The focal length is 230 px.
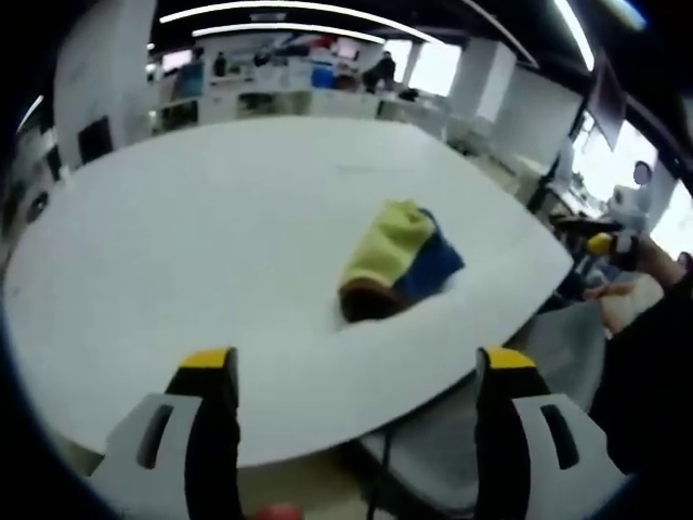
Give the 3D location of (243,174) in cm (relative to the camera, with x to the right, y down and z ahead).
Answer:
(-28.5, -20.0, 51.5)

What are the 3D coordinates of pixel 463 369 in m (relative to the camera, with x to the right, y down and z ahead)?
(0.159, 0.169, 0.277)

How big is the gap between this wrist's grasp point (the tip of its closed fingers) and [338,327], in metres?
0.181

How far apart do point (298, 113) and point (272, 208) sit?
2691 millimetres

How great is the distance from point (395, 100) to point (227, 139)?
7.862ft

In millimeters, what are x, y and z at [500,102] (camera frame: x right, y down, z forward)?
(2868, -2967, 3108)

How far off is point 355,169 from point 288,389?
1.875ft

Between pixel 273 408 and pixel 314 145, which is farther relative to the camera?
pixel 314 145

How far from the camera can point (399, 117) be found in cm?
225.3

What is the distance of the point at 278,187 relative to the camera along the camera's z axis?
498 mm

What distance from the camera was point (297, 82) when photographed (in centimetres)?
187.4

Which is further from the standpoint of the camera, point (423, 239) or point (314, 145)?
point (314, 145)

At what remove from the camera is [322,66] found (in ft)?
6.019

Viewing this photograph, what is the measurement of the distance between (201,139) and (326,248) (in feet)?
2.428

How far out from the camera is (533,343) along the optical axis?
31.6 cm

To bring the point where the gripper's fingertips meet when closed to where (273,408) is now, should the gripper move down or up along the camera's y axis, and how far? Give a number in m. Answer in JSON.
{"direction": "down", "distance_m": 0.125}

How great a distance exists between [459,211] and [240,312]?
57.5 cm

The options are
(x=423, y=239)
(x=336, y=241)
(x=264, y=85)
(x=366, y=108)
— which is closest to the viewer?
(x=423, y=239)

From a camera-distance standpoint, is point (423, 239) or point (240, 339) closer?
point (240, 339)

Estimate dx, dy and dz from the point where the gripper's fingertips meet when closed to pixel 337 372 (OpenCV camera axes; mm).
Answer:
(-19, 94, 130)

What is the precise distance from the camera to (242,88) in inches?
65.12

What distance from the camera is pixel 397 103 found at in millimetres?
2390

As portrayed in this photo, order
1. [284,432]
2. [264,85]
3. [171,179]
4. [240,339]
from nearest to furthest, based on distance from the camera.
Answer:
[284,432] → [240,339] → [171,179] → [264,85]

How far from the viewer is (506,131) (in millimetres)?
3625

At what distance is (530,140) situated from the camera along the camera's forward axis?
10.590ft

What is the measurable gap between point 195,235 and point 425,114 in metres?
2.795

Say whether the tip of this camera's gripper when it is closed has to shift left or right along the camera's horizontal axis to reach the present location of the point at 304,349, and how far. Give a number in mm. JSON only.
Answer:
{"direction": "left", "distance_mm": 60}
